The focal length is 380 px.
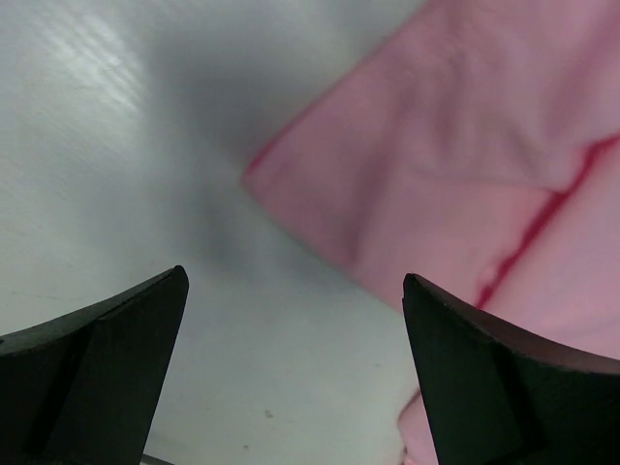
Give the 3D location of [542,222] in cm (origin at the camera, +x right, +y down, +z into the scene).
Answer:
(13.3, -0.7, 21.3)

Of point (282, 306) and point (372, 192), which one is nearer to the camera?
point (372, 192)

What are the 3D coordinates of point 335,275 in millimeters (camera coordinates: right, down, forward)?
(15, 22, 211)

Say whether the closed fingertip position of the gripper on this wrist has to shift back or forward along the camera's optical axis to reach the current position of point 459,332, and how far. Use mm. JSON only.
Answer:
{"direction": "back", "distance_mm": 57}

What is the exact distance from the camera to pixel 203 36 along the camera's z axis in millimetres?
141

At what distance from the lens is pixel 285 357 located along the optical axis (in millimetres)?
238

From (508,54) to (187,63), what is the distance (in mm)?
135

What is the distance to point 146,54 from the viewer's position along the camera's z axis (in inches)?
5.56

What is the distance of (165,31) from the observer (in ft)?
0.454

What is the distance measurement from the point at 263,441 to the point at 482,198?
0.750ft

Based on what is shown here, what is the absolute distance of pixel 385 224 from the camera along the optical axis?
0.198 meters

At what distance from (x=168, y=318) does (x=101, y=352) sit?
41 mm

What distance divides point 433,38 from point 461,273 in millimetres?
131

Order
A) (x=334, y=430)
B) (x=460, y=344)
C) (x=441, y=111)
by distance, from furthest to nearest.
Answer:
(x=334, y=430), (x=441, y=111), (x=460, y=344)

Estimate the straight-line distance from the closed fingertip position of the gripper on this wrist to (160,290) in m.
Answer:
0.050

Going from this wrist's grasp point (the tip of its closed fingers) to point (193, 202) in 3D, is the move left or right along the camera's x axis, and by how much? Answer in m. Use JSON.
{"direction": "left", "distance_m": 0.047}

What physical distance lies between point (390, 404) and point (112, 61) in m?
0.275

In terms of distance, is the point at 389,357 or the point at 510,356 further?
the point at 389,357

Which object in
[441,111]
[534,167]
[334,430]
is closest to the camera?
[441,111]

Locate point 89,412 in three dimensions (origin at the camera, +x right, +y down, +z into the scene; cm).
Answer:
(-5.0, 4.0, 8.5)

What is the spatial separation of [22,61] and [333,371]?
0.746 feet

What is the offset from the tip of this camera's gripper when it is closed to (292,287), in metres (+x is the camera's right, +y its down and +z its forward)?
(-0.003, 0.011, 0.060)

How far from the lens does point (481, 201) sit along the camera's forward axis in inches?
7.88

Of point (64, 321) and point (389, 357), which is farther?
point (389, 357)

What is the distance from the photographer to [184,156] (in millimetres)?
163

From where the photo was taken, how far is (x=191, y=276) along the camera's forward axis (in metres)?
0.195

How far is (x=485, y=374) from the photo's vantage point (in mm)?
79
